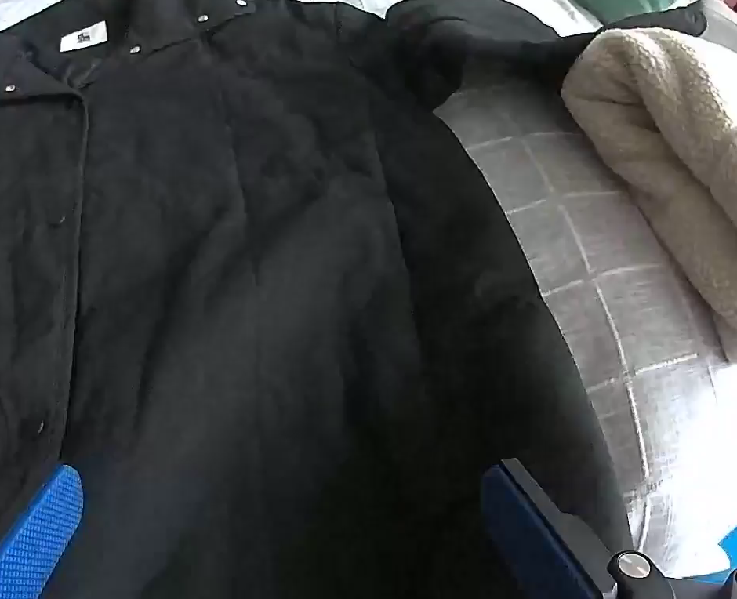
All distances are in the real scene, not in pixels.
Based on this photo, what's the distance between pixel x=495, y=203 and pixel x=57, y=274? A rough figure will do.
Approximately 32cm
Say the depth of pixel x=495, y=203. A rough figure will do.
Approximately 34cm
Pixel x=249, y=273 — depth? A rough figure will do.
Approximately 30cm
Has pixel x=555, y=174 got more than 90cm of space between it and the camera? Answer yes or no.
No
